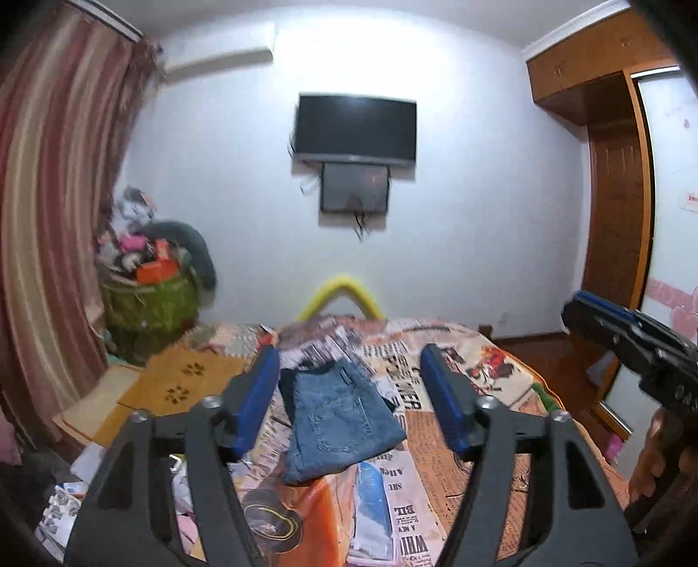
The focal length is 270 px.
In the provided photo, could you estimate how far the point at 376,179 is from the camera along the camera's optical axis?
5.023 feet

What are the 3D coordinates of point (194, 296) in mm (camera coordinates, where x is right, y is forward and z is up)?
(-1061, 1605, -106)

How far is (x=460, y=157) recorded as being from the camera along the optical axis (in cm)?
159.0

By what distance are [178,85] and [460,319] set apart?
2.841 metres

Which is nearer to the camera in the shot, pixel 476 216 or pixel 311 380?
pixel 311 380

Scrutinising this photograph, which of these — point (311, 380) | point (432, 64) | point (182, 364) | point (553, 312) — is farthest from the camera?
point (553, 312)

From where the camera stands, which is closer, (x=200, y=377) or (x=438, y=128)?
(x=200, y=377)

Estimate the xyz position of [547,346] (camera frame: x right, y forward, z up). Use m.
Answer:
(1.792, 1.909, -0.594)

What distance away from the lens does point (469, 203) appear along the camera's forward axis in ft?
5.503

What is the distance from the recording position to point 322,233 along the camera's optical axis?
1.670 meters

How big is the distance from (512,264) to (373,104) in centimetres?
154.3

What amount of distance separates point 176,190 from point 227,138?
0.503 m

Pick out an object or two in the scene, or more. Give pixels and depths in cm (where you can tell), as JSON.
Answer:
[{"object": "bed", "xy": [493, 374], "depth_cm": 72.2}, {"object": "yellow foam tube", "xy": [341, 282], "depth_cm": 173.2}, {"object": "wooden wardrobe", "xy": [619, 196]}, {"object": "striped curtain", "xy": [57, 196]}]

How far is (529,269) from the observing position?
6.052 ft

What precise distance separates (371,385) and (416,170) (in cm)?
145.5

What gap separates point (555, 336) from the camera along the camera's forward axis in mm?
2044

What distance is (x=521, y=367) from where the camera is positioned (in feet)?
2.295

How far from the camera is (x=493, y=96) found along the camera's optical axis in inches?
57.68
